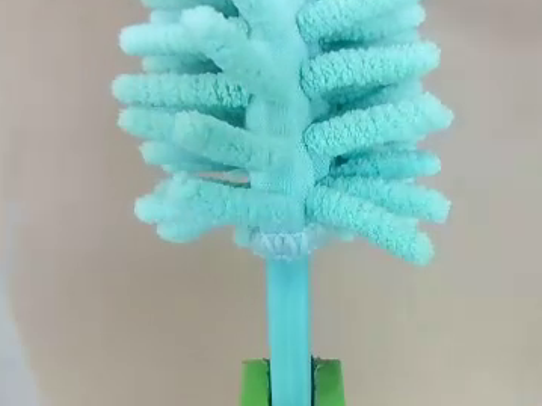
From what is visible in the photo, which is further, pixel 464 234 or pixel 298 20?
pixel 464 234

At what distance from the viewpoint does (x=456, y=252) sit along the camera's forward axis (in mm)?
398

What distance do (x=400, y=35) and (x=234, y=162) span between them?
0.04 meters

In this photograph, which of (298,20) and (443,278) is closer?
(298,20)

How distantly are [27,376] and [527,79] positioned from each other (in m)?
1.47

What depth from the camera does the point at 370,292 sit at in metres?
0.41

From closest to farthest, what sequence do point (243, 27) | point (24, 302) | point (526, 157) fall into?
point (243, 27) < point (526, 157) < point (24, 302)

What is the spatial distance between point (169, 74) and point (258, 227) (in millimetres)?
36

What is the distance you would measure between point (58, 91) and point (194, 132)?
1.073ft

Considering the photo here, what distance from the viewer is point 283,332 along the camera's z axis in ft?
0.38

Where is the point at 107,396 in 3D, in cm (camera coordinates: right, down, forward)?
(-13.9, 16.0, 42.9)

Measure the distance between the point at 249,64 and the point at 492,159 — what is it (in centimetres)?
33.2

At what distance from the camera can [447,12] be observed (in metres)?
0.37

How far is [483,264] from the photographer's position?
0.40 metres

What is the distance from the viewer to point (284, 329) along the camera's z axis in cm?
11.7

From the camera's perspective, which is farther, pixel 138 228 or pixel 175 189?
pixel 138 228

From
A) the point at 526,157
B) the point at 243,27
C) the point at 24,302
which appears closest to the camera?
the point at 243,27

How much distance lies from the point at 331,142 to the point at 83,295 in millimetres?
356

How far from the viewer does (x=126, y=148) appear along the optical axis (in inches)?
15.38

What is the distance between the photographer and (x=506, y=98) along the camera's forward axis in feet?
1.24

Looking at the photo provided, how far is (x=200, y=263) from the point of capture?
405mm

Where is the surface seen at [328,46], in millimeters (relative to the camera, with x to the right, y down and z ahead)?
(11, -32, 108)

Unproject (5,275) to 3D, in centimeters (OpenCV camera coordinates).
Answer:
(-21.8, 5.5, 41.2)
